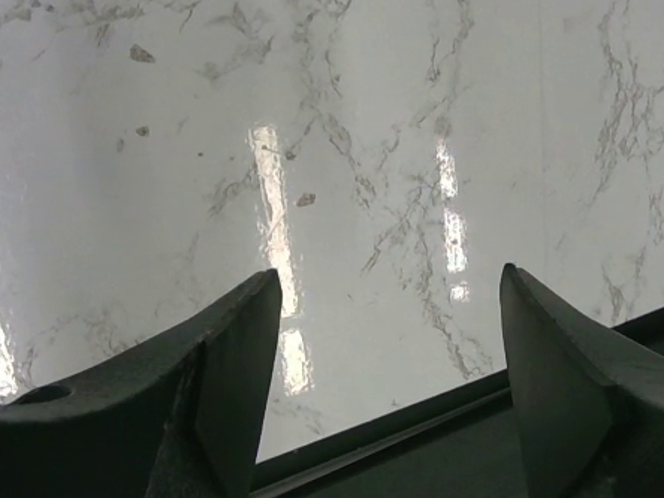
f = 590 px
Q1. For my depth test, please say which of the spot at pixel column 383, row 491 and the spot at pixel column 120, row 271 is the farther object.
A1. the spot at pixel column 383, row 491

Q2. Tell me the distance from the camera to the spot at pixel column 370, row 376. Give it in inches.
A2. 13.8 inches

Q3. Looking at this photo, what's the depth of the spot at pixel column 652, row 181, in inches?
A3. 16.6 inches

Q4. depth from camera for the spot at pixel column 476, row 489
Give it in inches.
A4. 15.7 inches

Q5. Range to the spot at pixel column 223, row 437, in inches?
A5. 4.1 inches

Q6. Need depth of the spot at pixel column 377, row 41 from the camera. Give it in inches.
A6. 12.1 inches

